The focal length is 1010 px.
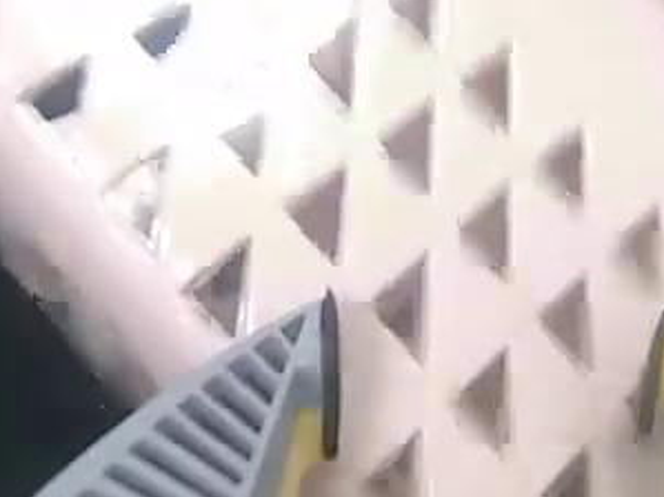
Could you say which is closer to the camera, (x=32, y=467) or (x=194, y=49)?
(x=194, y=49)

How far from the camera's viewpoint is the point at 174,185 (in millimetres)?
136

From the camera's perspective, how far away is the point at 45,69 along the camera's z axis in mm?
139

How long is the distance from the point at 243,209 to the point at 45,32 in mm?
37

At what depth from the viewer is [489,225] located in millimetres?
141

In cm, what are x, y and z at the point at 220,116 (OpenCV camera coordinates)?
(-1.5, -1.8, 13.9)

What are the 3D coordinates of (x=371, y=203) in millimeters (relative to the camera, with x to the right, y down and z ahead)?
(5, -6, 139)

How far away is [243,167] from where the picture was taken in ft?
0.45

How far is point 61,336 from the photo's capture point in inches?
6.89

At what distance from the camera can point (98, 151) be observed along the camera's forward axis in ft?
0.45

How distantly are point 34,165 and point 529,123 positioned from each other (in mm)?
69

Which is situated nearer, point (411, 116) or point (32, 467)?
point (411, 116)

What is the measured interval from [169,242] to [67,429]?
0.162 feet

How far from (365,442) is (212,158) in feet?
0.14

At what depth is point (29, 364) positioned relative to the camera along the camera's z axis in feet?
0.56

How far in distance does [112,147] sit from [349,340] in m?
0.04

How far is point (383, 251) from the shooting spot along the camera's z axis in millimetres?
137

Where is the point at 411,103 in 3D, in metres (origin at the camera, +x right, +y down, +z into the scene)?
(0.011, -0.021, 0.144)

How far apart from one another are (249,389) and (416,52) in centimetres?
5.8

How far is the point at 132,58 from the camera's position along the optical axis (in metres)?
0.14
